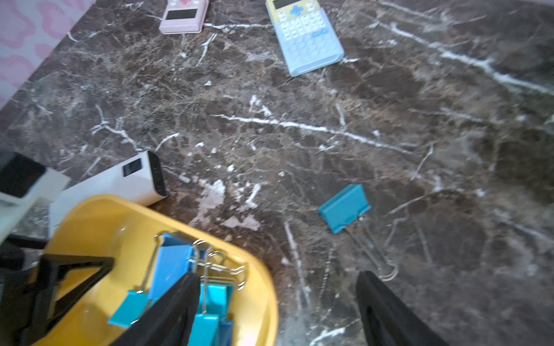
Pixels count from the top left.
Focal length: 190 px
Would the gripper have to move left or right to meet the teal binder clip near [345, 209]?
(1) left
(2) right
(2)
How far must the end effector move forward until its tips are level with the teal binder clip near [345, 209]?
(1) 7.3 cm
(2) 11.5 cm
(2)
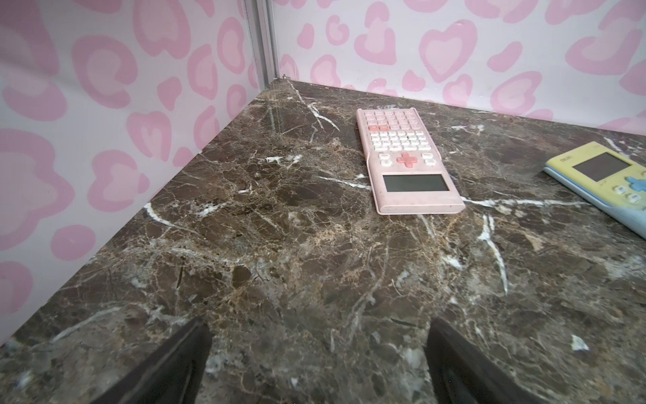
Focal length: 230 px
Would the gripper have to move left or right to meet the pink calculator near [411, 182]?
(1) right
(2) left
(1)
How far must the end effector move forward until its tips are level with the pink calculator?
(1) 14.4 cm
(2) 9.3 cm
(1)
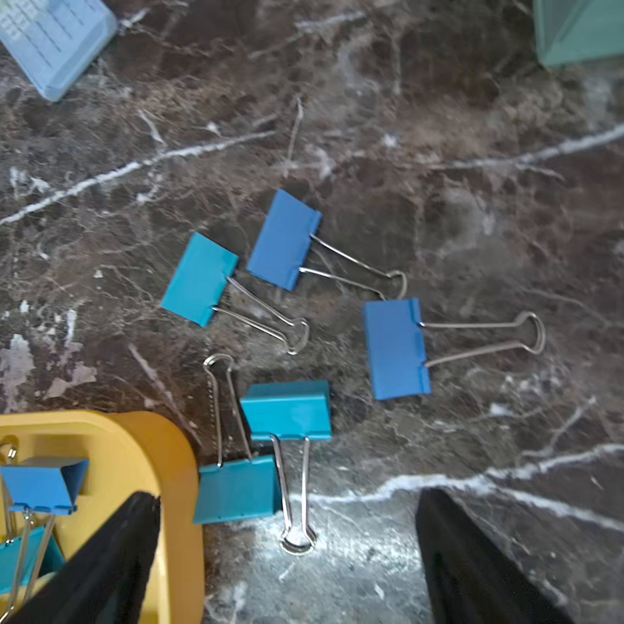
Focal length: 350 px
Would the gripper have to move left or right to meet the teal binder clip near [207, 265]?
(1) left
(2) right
(1)
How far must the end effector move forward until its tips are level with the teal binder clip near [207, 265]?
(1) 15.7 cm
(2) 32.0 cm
(1)
